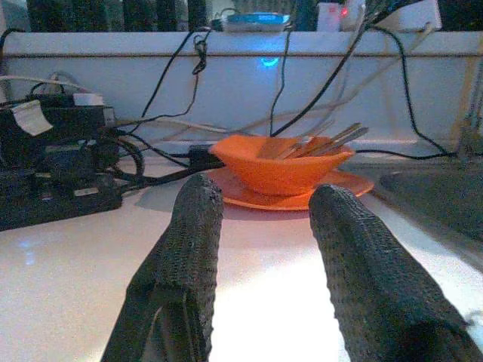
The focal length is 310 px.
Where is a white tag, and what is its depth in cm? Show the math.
Pixel: (31, 116)
Edge pixels: (18, 125), (42, 112)
Apparent span = √((42 - 18)² + (125 - 112)²) = 27 px
Real span ≈ 4.0 cm
Distance from the camera = focal length · real span / apparent span = 310 · 4.0 / 27 = 45.9 cm
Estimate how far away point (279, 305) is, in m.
0.208
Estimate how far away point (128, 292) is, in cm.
6.4
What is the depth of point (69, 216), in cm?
34.3
